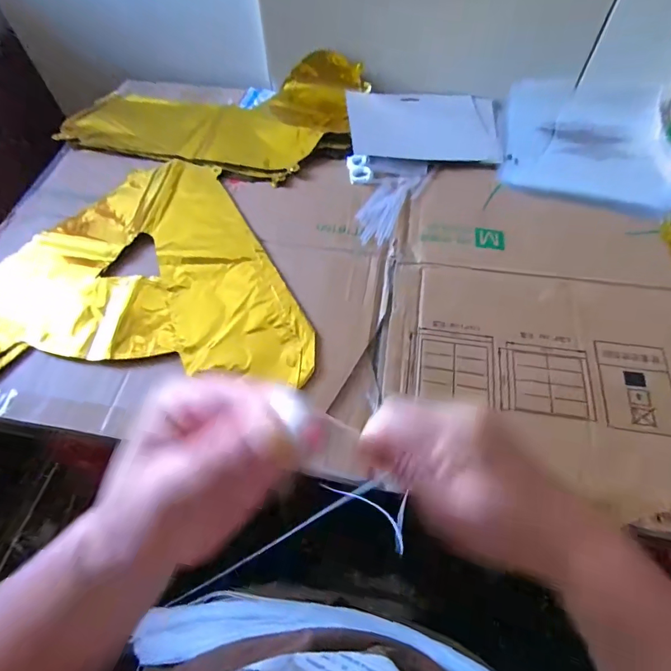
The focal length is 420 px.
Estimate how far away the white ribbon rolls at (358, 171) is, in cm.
54.3
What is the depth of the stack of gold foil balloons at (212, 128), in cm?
59.4
